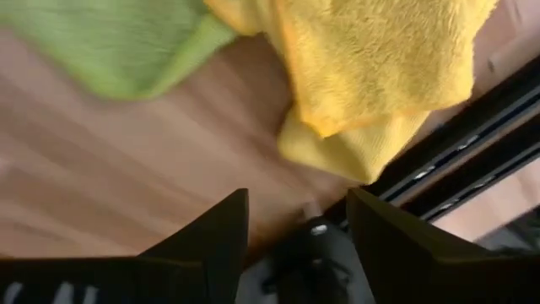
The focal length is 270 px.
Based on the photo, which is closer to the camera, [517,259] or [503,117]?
[517,259]

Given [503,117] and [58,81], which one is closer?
[58,81]

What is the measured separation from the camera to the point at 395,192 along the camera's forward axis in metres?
0.215

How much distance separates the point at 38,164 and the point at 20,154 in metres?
0.010

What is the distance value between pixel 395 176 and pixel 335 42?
0.122 metres

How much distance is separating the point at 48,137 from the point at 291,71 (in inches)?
6.17

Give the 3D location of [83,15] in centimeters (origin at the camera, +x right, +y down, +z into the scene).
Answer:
(-9.6, -7.0, 13.7)

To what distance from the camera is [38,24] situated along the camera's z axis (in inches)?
5.38

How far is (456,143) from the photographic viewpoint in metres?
0.200

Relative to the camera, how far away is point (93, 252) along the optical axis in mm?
223

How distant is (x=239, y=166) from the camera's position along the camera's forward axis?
0.672 feet

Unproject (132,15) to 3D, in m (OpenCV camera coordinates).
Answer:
(-0.071, -0.069, 0.136)

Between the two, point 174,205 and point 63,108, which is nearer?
point 63,108

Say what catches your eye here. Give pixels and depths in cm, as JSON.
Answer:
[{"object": "yellow towel", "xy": [372, 75], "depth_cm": 15.6}]

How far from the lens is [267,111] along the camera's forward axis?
0.182 meters

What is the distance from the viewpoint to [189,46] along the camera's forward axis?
0.134 m

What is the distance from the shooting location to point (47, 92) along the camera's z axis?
156 millimetres

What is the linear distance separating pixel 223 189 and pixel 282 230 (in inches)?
2.78
